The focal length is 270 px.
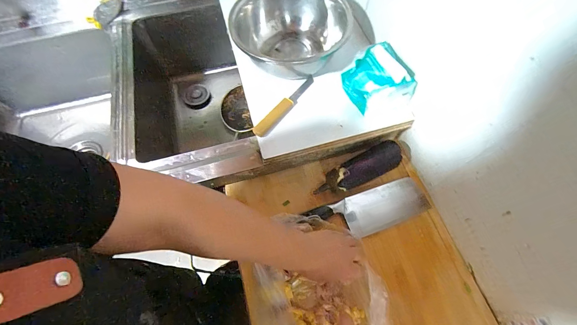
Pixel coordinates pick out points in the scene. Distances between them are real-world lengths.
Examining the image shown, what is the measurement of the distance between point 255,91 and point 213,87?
422mm

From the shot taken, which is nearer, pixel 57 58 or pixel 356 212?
pixel 356 212

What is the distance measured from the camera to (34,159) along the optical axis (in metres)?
0.210

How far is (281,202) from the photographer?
533mm

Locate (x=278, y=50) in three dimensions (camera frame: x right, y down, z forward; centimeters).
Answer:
(-2.2, -25.2, 59.8)

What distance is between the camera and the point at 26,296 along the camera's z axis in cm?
14.5

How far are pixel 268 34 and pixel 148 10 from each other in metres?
0.394

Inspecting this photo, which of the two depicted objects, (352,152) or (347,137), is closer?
(347,137)

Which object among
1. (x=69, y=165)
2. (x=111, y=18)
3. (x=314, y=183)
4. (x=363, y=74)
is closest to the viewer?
(x=69, y=165)

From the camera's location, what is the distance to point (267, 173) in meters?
0.565

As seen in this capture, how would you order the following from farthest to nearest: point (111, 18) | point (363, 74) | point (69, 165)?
point (111, 18), point (363, 74), point (69, 165)

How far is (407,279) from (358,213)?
5.50 inches

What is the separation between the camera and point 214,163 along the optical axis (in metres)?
0.508

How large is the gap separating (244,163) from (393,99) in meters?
0.299

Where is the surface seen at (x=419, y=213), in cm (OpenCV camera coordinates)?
(25.3, 9.9, 51.6)

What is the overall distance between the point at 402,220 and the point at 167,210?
429 millimetres

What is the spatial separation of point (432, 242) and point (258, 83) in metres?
0.463

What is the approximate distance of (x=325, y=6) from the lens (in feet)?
1.733

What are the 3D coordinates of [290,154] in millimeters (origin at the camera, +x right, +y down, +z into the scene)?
(3, -15, 494)

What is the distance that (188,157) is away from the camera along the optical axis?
1.736ft

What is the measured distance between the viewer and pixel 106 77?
0.832 meters

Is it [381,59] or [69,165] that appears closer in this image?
[69,165]

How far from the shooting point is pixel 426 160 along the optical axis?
533mm
